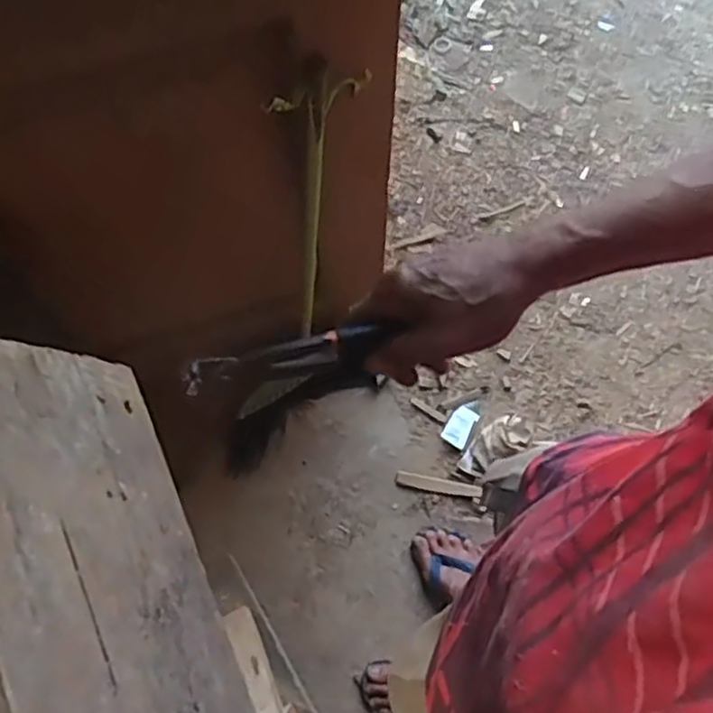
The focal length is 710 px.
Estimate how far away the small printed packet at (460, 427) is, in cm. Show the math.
Endpoints: (475, 402), (451, 446)
Actual size ≈ 9.4 cm
Size in the image = √((475 - 451)² + (446 - 402)²) = 50 px
Distance from the camera = focal length × actual size / size in the image = 710 × 9.4 / 50 = 133.5 cm
